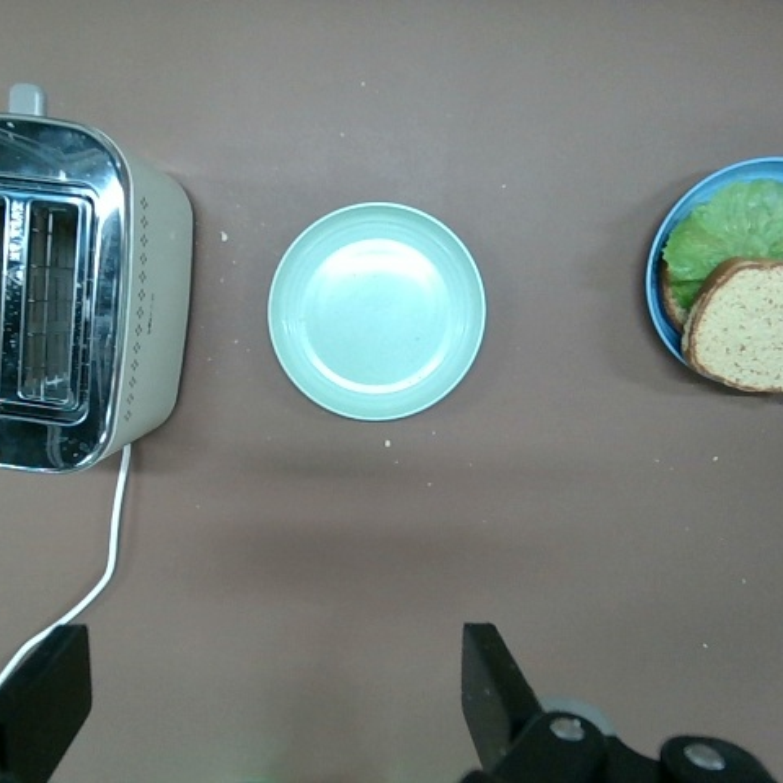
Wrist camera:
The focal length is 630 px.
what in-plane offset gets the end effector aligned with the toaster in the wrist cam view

19.4 cm to the left; 11.2 cm up

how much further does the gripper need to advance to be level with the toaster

~30.2 cm

